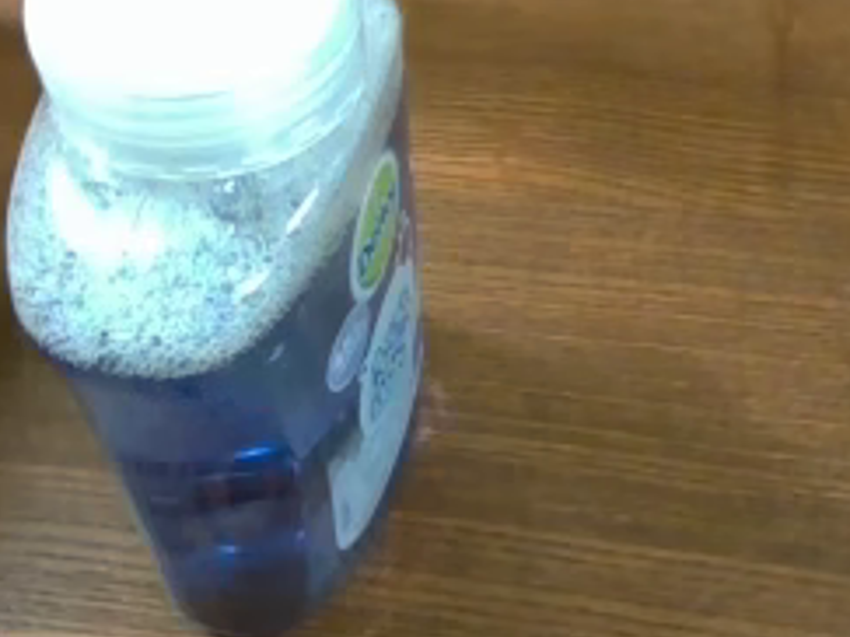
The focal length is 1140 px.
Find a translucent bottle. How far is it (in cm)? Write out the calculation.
Pixel: (215, 299)
Edges: (28, 137), (405, 112)
Apparent size = √((405 - 28)² + (137 - 112)²) = 378 px
Physical size ≈ 5.0 cm
Distance from the camera = focal length · physical size / apparent size = 1140 · 5.0 / 378 = 15.1 cm
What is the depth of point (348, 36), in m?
0.15
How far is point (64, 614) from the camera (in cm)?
21.6
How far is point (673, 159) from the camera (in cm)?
30.1
